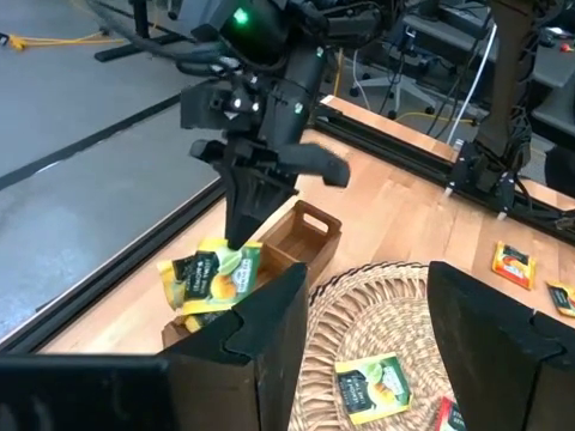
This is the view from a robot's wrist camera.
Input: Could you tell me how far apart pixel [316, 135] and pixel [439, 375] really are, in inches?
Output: I'd say 19.6 inches.
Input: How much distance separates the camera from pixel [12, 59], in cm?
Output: It's roughly 238.4 centimetres from the lens.
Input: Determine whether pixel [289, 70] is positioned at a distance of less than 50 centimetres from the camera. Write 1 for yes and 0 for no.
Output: 1
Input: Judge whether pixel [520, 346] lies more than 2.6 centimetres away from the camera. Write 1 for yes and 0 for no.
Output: 1
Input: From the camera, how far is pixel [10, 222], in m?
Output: Roughly 1.537 metres.
